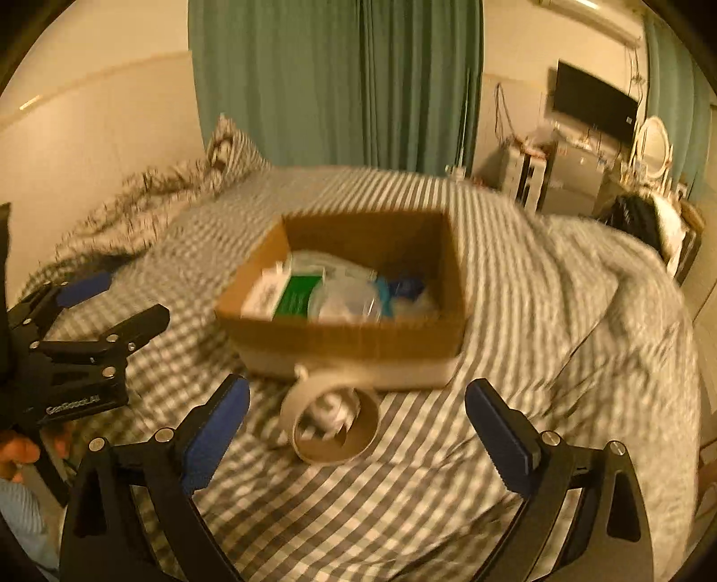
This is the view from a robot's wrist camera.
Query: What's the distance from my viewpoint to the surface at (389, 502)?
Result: roughly 0.181 m
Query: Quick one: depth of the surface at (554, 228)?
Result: roughly 0.477 m
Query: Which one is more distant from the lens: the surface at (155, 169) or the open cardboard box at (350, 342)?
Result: the surface at (155, 169)
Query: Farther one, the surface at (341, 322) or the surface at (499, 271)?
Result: the surface at (499, 271)
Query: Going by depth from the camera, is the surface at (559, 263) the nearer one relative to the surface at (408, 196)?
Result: yes
